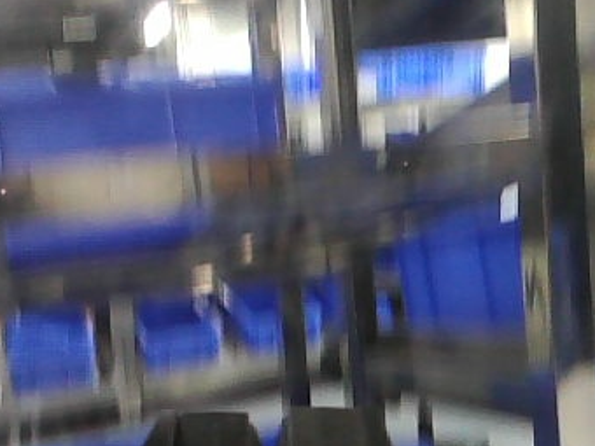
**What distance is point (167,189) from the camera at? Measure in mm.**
582

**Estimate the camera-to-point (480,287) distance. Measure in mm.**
944

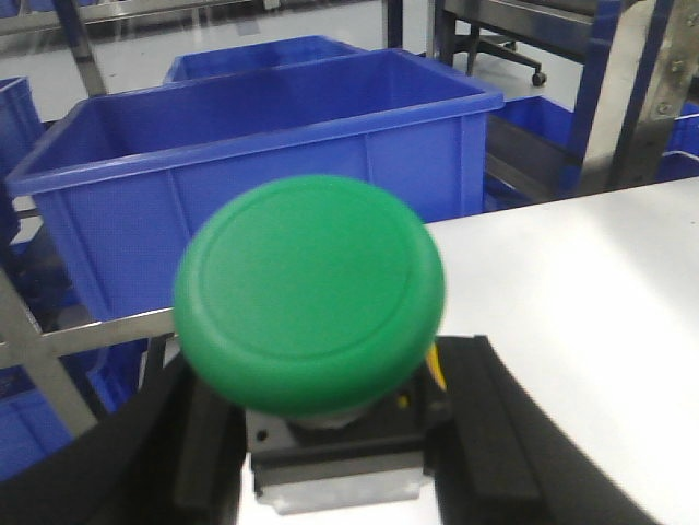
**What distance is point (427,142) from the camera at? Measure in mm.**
552

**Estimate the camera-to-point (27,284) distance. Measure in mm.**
578

